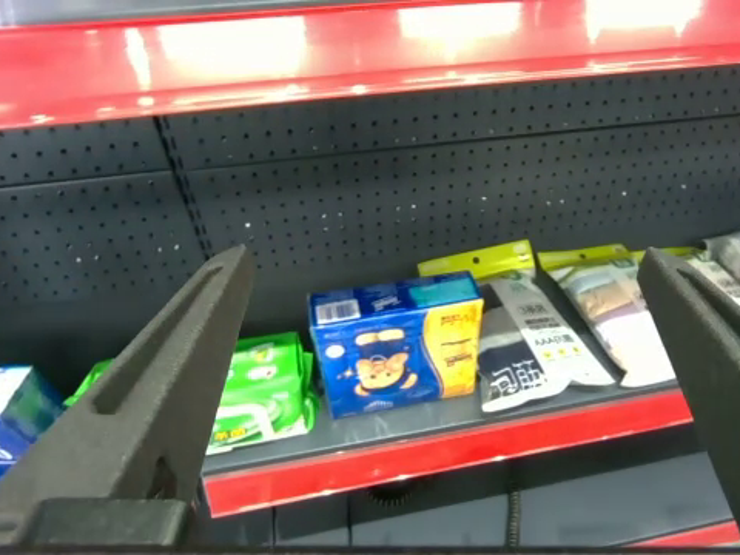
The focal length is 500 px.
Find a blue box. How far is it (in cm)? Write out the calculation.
Position in the image: (392, 343)
Edges: (318, 357), (478, 329)
Size in pixels = √((478 − 318)² + (357 − 329)²) = 162 px
Actual size ≈ 15.5 cm
Distance from the camera = focal length × actual size ÷ size in pixels = 500 × 15.5 ÷ 162 = 47.8 cm
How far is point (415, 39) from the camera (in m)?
0.239
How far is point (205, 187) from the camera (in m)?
0.569
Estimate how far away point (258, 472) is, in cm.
50.2
